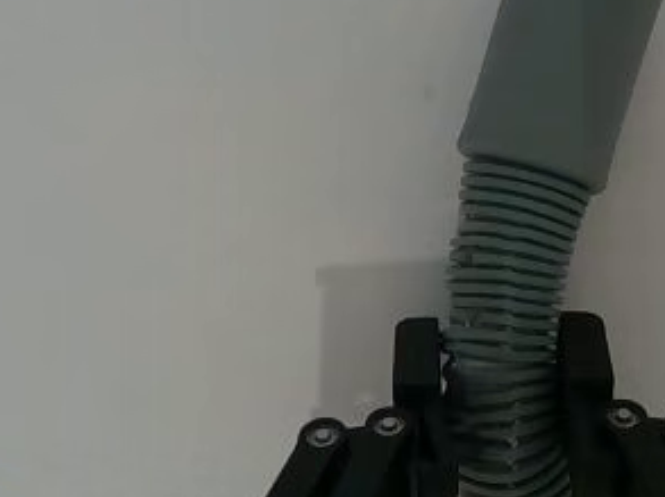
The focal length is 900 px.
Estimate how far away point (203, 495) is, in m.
0.169
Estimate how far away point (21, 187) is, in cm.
16.4
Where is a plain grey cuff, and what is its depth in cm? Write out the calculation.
Location: (564, 51)
Edges: (491, 37), (635, 80)
Size in the image = √((635 - 491)² + (80 - 37)²) = 150 px
Physical size ≈ 2.5 cm
Distance = focal length · physical size / size in the image = 900 · 2.5 / 150 = 15.0 cm
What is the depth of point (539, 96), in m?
0.147
